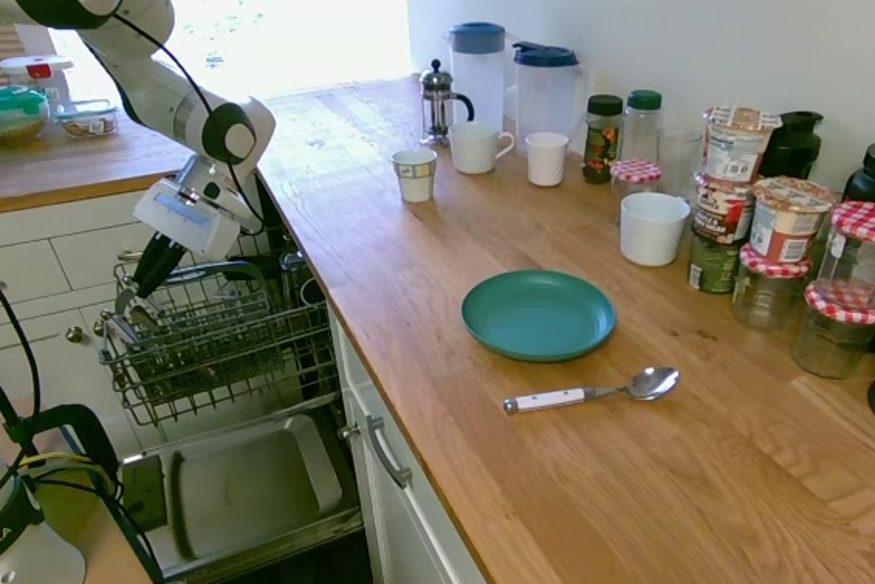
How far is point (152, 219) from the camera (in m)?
0.955
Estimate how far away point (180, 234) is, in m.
0.918
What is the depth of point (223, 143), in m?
0.860
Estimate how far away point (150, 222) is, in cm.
95.5
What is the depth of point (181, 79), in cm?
85.9
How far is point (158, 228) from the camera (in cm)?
94.3
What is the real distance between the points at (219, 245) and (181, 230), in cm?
7.0
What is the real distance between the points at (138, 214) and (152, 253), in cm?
8.5
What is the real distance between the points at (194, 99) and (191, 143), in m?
0.060
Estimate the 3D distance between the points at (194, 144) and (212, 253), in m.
0.157
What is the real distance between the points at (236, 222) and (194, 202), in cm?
7.2
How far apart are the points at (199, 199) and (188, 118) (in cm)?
12.8
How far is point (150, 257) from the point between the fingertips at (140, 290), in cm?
5.3
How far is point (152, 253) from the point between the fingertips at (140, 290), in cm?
6.1
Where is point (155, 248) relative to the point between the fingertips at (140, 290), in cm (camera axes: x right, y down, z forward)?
2.2, -6.5, 0.3
